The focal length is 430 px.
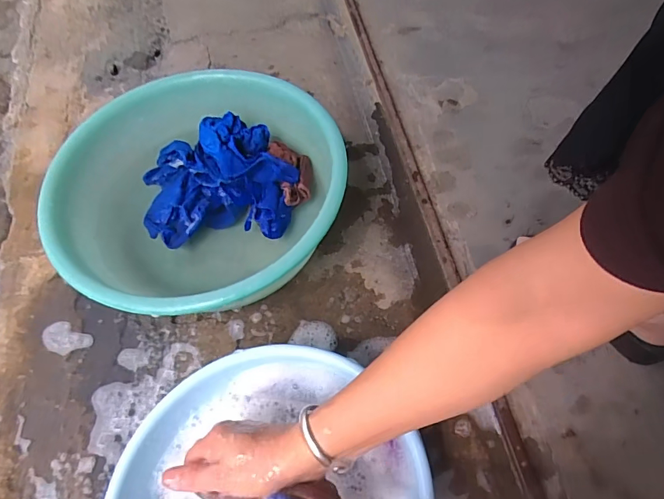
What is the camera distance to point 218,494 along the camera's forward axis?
342mm

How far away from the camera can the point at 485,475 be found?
454 millimetres

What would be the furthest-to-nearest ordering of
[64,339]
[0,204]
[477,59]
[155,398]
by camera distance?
[477,59] → [0,204] → [64,339] → [155,398]

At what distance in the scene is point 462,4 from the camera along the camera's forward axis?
2.866 feet

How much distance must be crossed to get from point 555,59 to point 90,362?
0.920 metres

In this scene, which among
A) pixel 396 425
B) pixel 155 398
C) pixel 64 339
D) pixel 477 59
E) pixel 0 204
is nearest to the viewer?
pixel 396 425

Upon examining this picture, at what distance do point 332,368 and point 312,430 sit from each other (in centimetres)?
11.2

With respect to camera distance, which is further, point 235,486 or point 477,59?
point 477,59

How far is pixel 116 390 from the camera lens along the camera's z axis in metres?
0.545

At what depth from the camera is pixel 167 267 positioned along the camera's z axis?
57.2 centimetres

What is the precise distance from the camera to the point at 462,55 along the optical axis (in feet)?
2.658

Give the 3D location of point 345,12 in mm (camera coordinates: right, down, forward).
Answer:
(34, -466, 881)

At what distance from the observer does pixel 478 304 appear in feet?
0.908

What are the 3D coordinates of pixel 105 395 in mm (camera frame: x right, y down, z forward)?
(-272, 180, 545)

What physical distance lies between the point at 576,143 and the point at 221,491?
0.414 meters

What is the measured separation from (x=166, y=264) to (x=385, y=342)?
298 mm

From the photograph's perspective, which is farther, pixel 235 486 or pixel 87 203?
pixel 87 203

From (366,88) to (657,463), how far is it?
0.703 meters

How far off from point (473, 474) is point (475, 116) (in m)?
0.579

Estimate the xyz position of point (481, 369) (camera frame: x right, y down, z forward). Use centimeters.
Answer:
(10.4, 8.3, 27.8)

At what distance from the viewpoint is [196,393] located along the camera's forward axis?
0.440 m

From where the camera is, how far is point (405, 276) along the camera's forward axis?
0.583m

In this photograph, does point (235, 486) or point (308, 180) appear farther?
point (308, 180)
